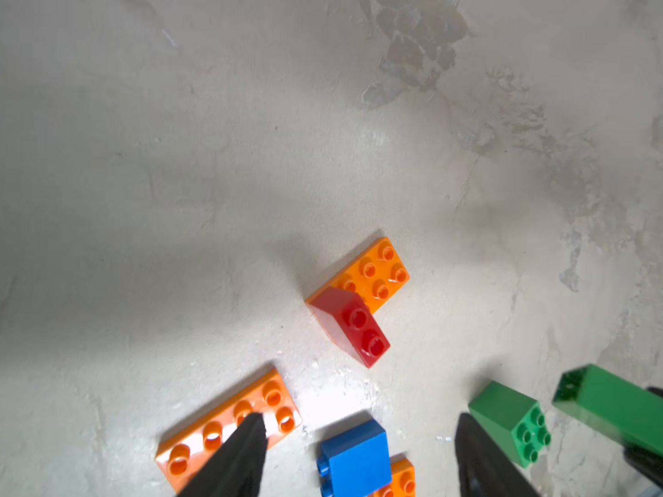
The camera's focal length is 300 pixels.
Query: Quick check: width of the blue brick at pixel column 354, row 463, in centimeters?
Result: It measures about 4.3 cm.
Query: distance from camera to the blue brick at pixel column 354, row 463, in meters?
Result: Looks like 0.171 m.
